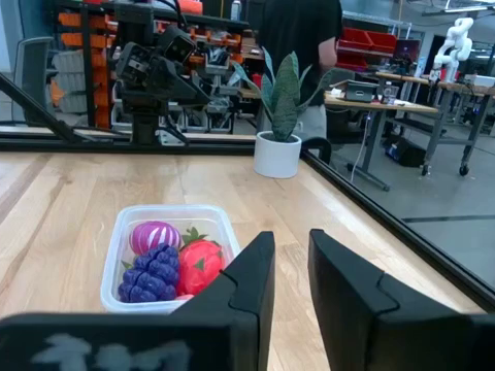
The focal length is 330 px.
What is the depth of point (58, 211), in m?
0.461
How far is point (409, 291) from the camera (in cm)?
6.5
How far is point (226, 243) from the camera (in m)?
0.358
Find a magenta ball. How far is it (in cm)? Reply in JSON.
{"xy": [152, 233], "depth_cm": 35.1}
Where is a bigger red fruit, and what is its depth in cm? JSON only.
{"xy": [200, 256], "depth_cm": 32.4}
